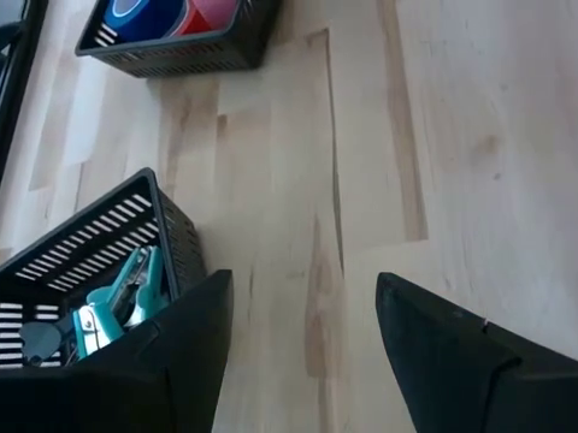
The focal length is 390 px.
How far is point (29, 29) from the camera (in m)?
0.47
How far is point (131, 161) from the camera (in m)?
0.32
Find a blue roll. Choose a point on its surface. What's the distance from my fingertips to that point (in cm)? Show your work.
Where the fingertips would meet: pixel (305, 288), depth ≈ 11.0 cm
Blue roll: pixel (141, 19), depth ≈ 28.4 cm
Ahead = object depth - fingertip depth = 28.4 - 11.0 = 17.4 cm
Right of the fingertips ≈ -10.4 cm
Down from the fingertips ≈ -16.7 cm
Distance = sqrt(ahead^2 + right^2 + down^2) = sqrt(17.4^2 + (-10.4)^2 + (-16.7)^2) = 26.3 cm
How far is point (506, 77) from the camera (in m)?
0.20
